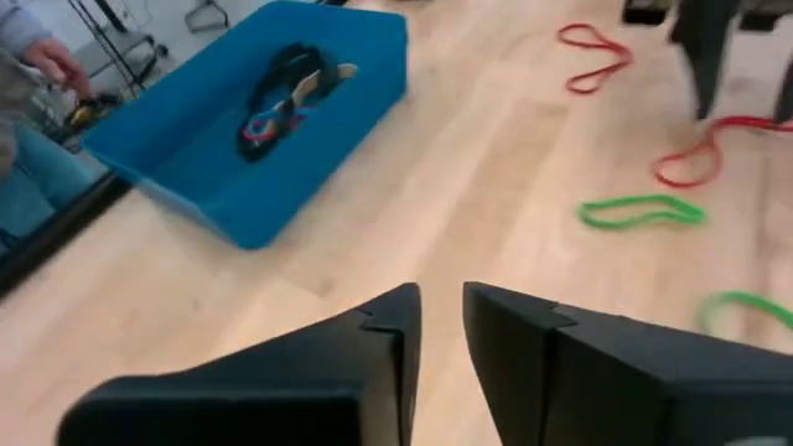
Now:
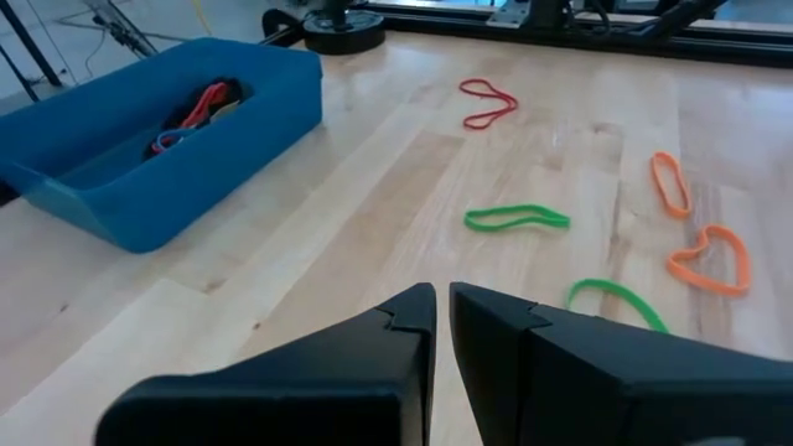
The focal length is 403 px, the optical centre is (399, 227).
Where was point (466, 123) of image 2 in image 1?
[570, 86]
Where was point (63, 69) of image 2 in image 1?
[125, 13]
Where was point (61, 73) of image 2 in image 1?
[123, 17]
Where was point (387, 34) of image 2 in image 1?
out of view
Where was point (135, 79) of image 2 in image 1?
[216, 57]
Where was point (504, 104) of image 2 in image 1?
[615, 57]
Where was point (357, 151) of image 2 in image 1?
[450, 127]
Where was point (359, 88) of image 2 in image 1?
[442, 41]
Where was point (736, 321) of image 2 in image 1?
out of view
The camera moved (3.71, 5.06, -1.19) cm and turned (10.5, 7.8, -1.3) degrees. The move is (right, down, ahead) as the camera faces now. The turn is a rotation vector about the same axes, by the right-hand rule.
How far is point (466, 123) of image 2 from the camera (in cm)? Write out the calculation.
Match in image 1: (570, 86)
Lens distortion: small
With the camera's turn undone = (570, 86) rotated by (-10.5, -7.8, 1.3) degrees = (505, 172)
Disparity in y = 172 - 123 = 49 px
Pixels from centre = 172 - 227 = -55 px
Depth = (focal length * move down - pixels from centre * move ahead) / disparity = (403 * 5.06 - (-55) * (-1.19)) / 49 = (2039.18 - 65.45) / 49 = 1973.73 / 49 = 40.3 cm
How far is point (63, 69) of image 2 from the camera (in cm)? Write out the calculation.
Match in image 1: (125, 13)
Lens distortion: small
With the camera's turn undone = (125, 13) rotated by (-10.5, -7.8, 1.3) degrees = (68, 77)
Disparity in y = 77 - 69 = 8 px, too small to triangulate
Depth by eye: about 275.7 cm
